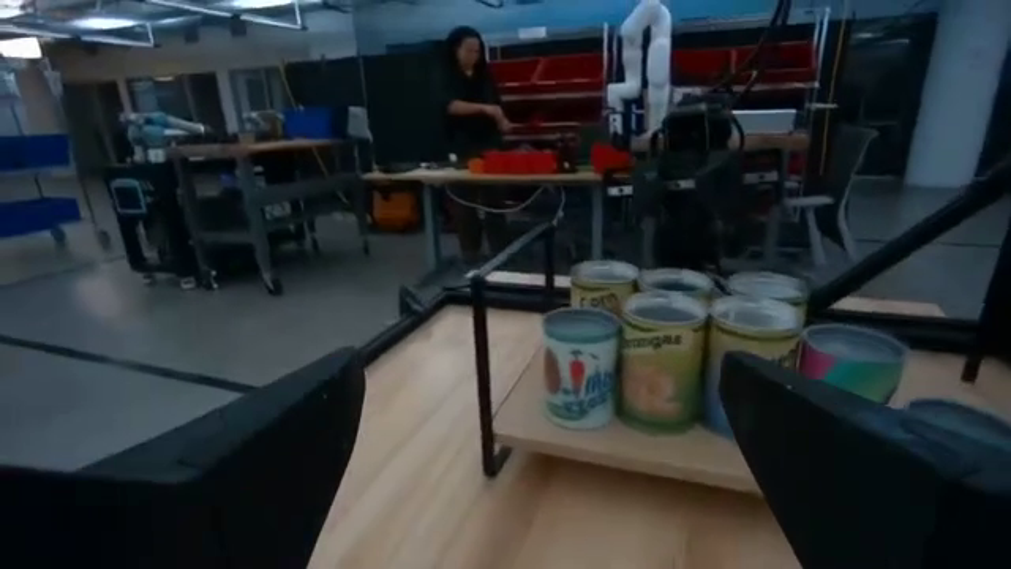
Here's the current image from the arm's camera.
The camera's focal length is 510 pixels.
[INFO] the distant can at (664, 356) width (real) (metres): 0.06
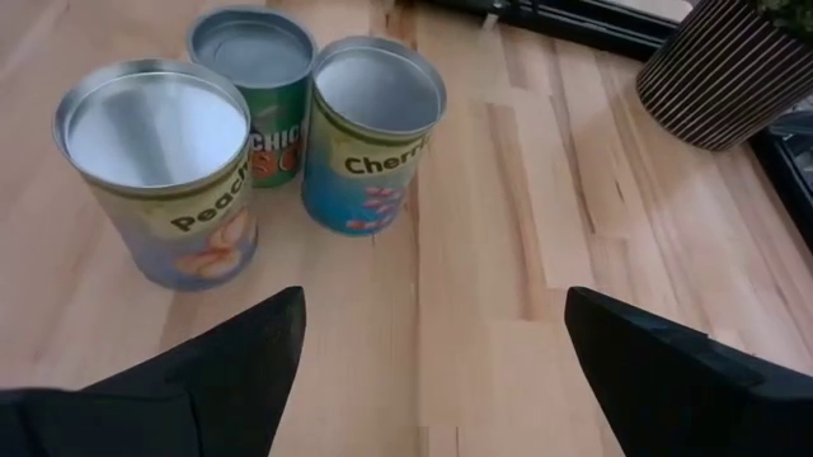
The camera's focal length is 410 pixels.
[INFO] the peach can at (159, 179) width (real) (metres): 0.07
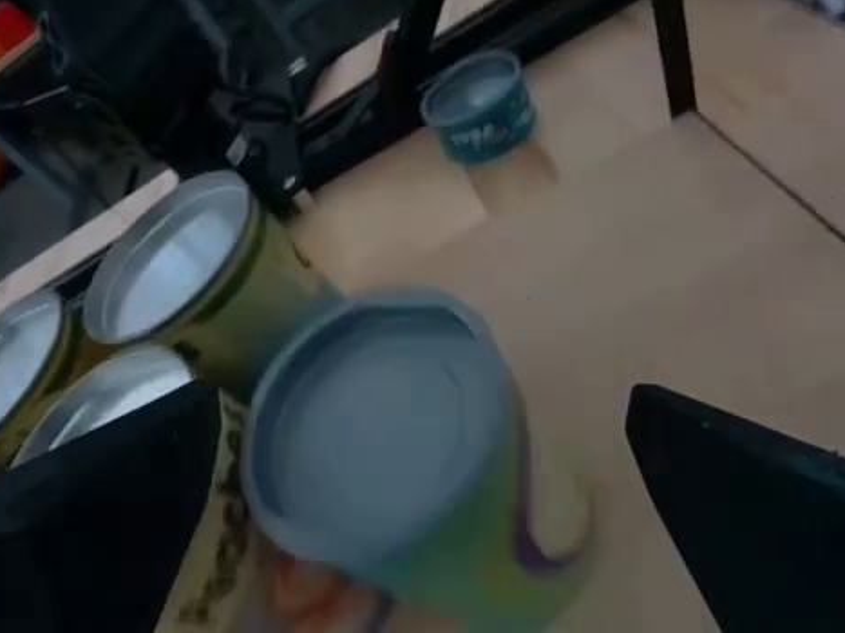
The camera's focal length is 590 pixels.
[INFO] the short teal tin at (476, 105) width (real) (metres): 0.06
